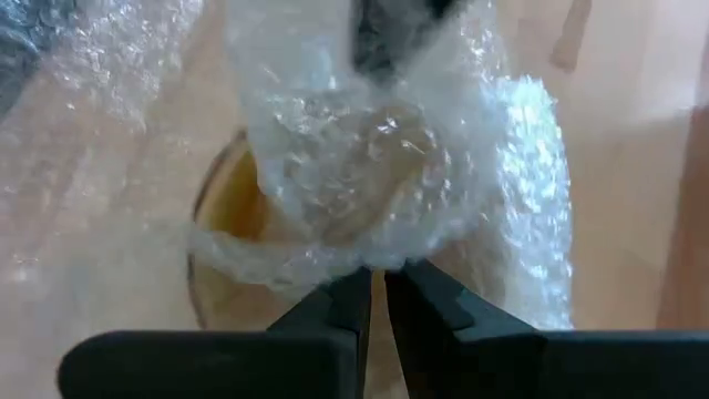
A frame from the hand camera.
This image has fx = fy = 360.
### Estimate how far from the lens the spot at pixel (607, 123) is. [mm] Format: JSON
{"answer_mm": 204}

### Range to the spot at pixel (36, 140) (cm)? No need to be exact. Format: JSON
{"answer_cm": 15}

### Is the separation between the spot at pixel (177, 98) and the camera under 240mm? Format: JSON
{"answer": true}

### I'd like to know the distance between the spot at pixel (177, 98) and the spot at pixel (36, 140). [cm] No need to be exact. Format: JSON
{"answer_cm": 6}

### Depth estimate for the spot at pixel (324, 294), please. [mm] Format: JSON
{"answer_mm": 70}

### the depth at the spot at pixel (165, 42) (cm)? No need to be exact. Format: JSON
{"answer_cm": 17}

